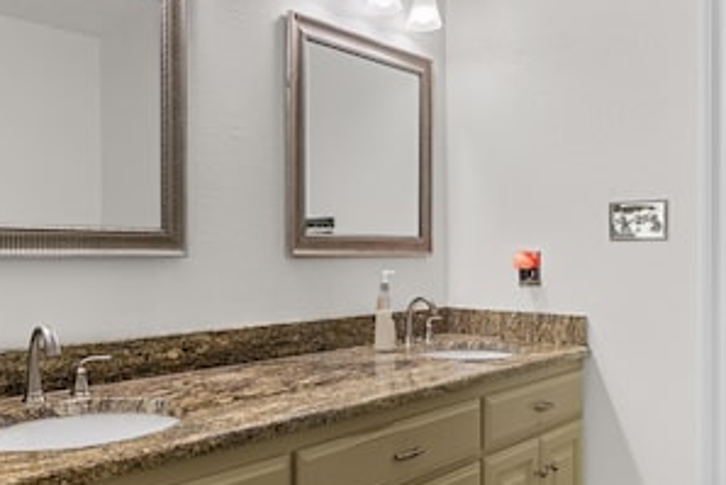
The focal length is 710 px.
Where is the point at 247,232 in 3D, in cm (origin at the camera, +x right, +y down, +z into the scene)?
(-36, -3, 212)

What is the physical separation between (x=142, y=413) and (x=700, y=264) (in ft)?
5.62

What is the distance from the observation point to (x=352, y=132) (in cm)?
248

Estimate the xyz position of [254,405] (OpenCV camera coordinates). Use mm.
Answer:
(-237, 350, 1495)

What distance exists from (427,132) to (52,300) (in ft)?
5.32

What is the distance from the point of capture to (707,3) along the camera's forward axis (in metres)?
2.28

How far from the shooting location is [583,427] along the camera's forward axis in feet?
8.27

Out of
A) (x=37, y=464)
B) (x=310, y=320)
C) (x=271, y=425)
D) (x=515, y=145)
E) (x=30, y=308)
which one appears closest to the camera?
(x=37, y=464)

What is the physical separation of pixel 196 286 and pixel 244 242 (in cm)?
22

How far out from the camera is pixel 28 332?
158 centimetres

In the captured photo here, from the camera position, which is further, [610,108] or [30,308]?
[610,108]

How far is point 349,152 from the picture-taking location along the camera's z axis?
97.3 inches

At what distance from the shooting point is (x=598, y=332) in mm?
2509

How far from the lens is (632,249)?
2.44m

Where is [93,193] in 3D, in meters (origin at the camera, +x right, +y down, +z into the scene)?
(-0.67, -0.12, 1.71)

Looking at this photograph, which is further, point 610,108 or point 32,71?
point 610,108

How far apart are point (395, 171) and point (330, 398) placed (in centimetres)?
126

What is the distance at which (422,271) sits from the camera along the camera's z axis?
278 cm

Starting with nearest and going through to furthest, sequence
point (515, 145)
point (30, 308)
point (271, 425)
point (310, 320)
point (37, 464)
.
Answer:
point (37, 464) → point (271, 425) → point (30, 308) → point (310, 320) → point (515, 145)

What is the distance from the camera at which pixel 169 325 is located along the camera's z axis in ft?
6.20

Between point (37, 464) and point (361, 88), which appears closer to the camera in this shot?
point (37, 464)

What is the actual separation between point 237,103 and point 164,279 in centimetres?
58

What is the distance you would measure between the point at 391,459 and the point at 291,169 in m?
0.98
